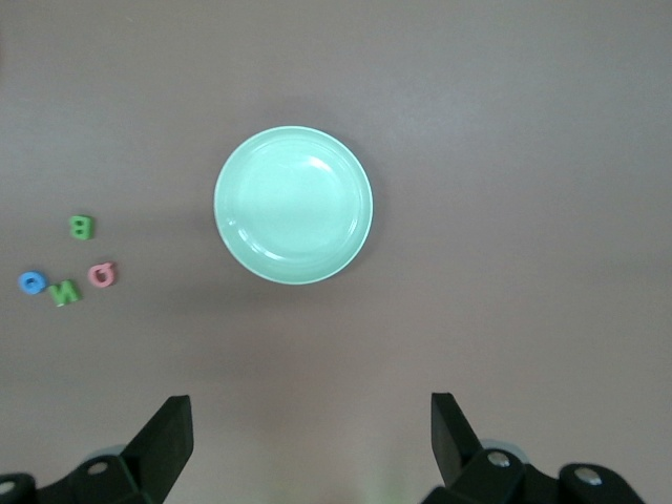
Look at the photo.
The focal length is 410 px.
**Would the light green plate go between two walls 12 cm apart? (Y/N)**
N.

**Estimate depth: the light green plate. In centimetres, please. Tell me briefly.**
It's 52.5 cm away.

